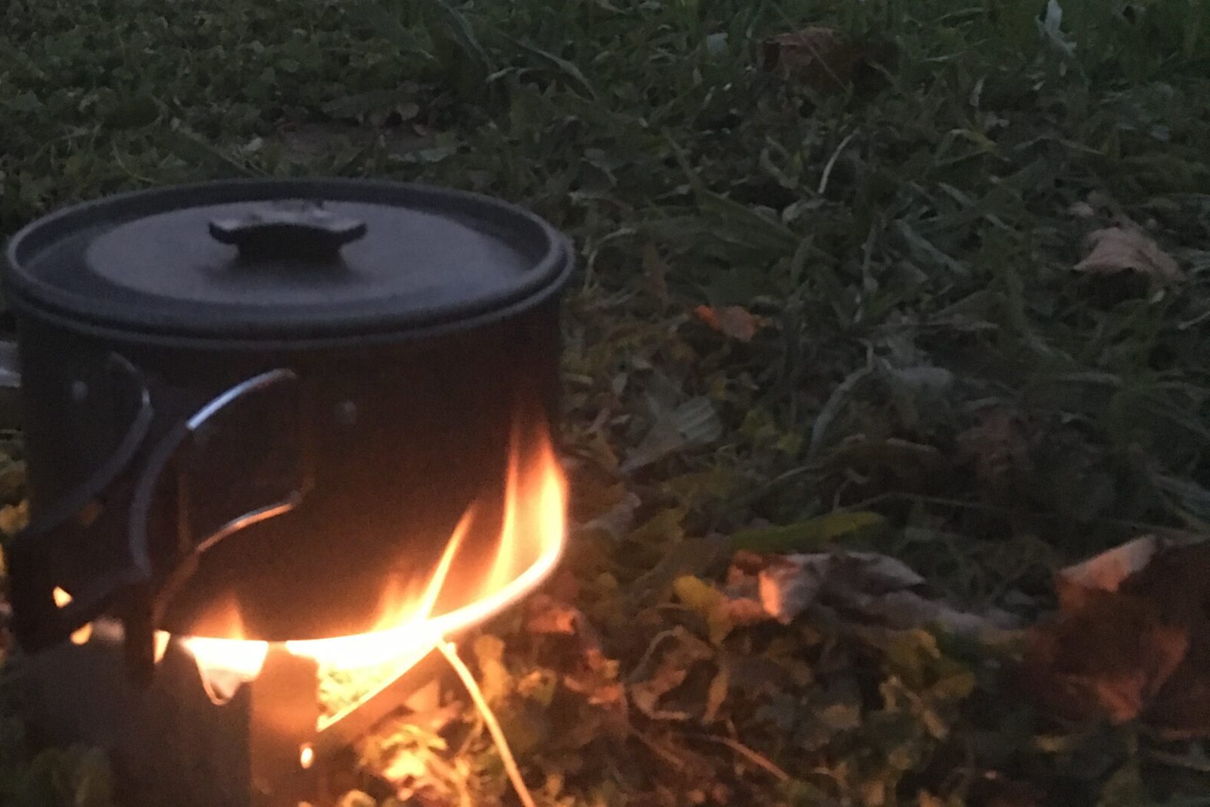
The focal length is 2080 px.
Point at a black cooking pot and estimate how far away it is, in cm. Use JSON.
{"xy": [270, 401], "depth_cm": 51.4}
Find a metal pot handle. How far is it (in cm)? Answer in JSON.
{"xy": [123, 534], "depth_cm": 49.1}
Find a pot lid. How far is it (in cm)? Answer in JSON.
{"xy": [283, 258], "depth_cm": 55.9}
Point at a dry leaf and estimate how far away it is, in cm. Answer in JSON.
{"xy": [825, 587], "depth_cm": 64.6}
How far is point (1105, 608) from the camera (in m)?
0.61
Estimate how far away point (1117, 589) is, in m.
0.61
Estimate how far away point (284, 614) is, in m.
0.54
